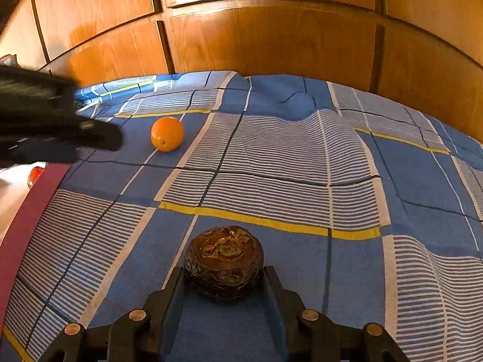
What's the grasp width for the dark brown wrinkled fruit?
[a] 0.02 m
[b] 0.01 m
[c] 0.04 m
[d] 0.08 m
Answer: [c]
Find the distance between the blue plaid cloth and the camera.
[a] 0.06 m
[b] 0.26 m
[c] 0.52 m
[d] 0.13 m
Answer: [d]
